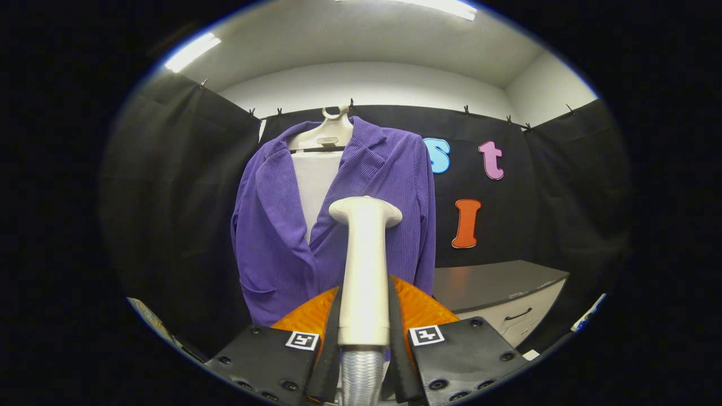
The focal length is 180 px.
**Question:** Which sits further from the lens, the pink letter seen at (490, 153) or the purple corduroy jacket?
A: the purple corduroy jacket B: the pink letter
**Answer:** B

